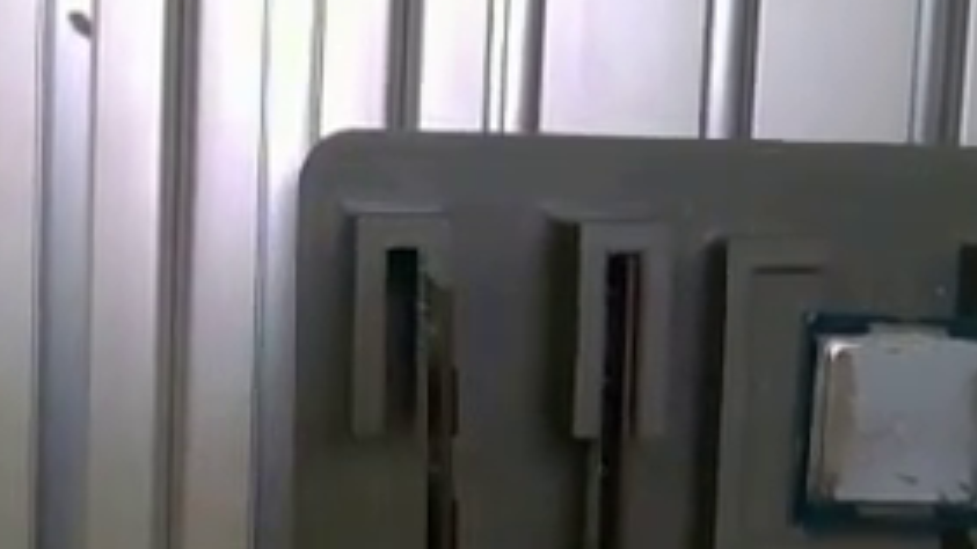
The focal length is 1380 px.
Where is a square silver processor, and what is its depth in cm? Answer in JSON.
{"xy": [905, 390], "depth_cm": 23.3}
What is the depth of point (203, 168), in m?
0.246
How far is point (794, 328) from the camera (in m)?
0.235
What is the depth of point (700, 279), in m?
0.238
